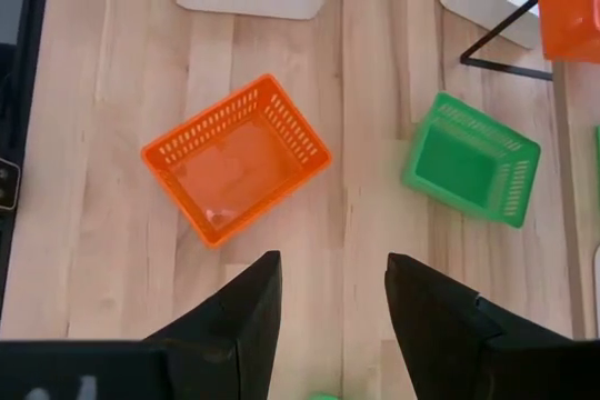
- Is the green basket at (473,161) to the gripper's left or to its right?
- Right.
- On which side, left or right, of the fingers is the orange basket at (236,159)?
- Left.
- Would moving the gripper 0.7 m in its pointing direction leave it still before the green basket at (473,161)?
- No.
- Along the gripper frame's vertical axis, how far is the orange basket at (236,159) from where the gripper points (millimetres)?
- 40 mm down.
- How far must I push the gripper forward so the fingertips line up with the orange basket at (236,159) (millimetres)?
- 296 mm.
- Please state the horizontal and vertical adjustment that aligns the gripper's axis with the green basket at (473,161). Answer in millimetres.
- 211 mm right, then 61 mm down.
